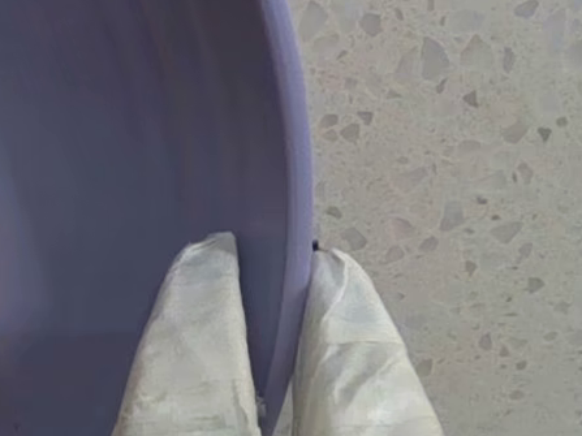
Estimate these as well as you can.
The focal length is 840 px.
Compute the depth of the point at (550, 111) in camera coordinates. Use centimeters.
Its depth is about 13.9 centimeters.
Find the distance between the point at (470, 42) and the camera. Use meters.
Around 0.133 meters.
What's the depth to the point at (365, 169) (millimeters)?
Somewhere near 137 millimeters.
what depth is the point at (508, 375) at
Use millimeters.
Its depth is about 156 millimeters.
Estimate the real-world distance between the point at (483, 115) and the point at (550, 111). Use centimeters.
The distance is about 1.0 centimeters.
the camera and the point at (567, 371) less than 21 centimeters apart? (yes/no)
yes
